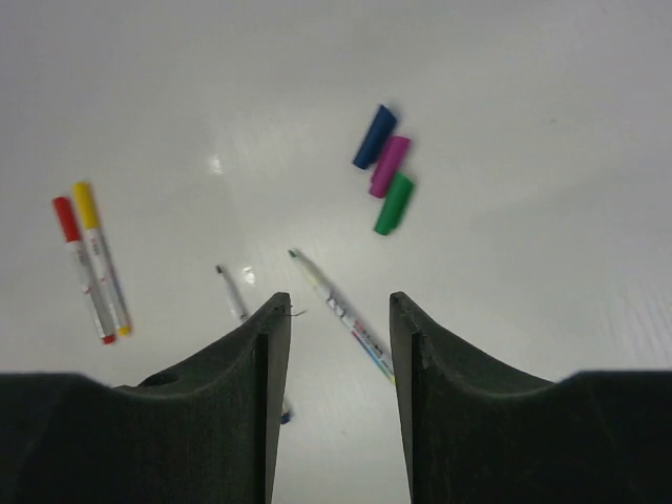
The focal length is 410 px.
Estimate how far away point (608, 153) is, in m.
0.23
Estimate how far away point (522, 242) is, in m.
0.25
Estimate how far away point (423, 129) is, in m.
0.26
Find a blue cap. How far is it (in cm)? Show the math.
Location: (381, 128)
Edge pixels: (361, 168), (389, 111)
Size in pixels = √((389 − 361)² + (168 − 111)²) = 64 px
True size ≈ 4.0 cm
Distance = focal length × true size / size in pixels = 410 × 4.0 / 64 = 25.6 cm
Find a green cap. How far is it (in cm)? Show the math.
Location: (400, 191)
Edge pixels: (384, 234), (405, 176)
Size in pixels = √((405 − 384)² + (234 − 176)²) = 62 px
True size ≈ 4.0 cm
Distance = focal length × true size / size in pixels = 410 × 4.0 / 62 = 26.5 cm
